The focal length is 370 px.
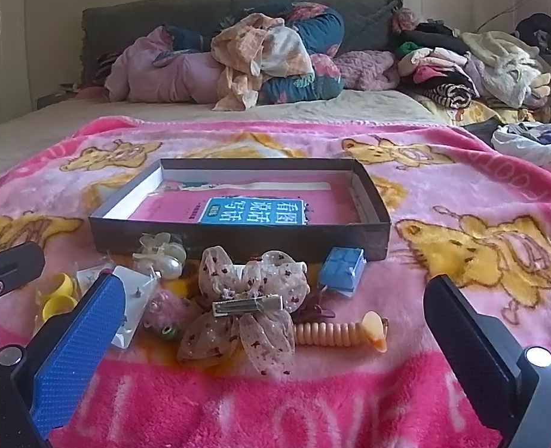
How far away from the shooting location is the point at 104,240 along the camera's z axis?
0.354 m

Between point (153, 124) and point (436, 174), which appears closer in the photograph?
point (436, 174)

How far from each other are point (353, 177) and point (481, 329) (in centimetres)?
46.5

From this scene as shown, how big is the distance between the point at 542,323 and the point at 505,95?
1.652 m

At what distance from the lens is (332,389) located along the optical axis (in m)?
0.222

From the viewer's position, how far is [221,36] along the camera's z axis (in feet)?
4.459

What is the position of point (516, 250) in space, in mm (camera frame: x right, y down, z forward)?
(261, 37, 340)

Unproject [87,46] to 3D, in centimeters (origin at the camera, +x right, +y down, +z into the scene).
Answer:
(-132.3, -119.5, 209.8)

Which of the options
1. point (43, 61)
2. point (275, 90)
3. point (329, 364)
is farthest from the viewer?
point (43, 61)

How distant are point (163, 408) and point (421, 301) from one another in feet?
0.703

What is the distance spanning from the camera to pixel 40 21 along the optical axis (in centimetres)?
221.2

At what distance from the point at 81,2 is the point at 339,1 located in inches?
76.32

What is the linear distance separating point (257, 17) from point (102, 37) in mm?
1366

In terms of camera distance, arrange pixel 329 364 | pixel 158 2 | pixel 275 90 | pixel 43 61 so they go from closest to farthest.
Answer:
pixel 329 364 → pixel 275 90 → pixel 158 2 → pixel 43 61

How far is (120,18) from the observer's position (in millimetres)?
2037

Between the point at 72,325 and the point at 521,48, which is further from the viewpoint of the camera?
the point at 521,48

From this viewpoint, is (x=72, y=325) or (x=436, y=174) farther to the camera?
(x=436, y=174)

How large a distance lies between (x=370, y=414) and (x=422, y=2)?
2591 millimetres

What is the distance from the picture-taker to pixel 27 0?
2.126 m

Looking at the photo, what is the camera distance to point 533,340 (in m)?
0.238

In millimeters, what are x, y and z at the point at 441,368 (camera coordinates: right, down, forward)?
(109, 100, 216)

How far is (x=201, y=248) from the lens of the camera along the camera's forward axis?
0.349 metres

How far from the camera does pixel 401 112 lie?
1151 mm
